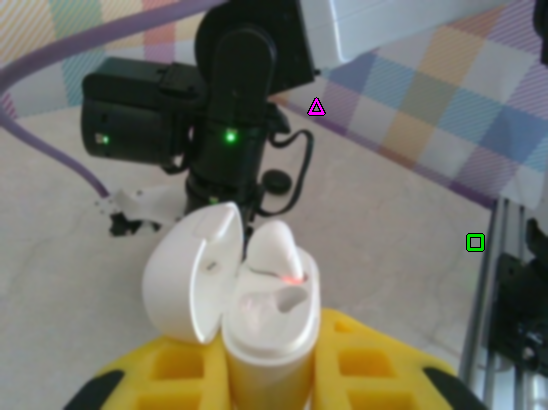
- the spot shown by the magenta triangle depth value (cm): 83.9
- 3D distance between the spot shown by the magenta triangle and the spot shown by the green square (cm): 47.8
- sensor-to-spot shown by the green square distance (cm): 54.6
